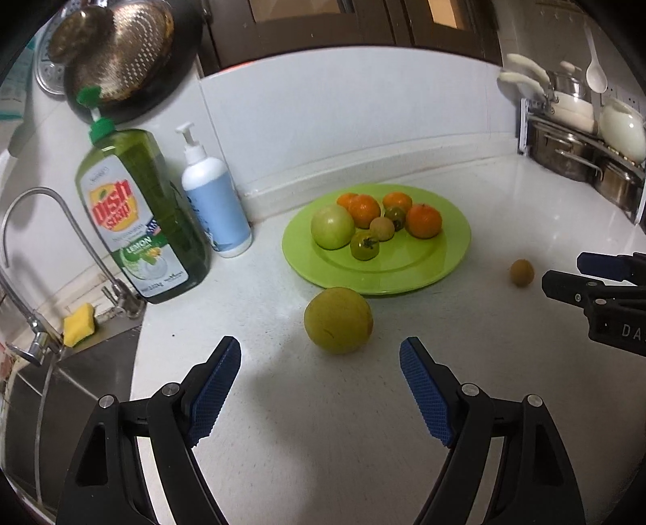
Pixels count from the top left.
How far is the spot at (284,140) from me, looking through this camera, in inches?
Approximately 13.2 inches.
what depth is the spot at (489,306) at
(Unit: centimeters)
The spot at (489,306) sits about 18.5 centimeters away.
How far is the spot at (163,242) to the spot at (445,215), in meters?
It comes to 0.336 meters.
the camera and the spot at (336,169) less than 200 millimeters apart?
nope
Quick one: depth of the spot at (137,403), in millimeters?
Looks like 63 millimeters.
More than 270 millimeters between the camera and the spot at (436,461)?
nope
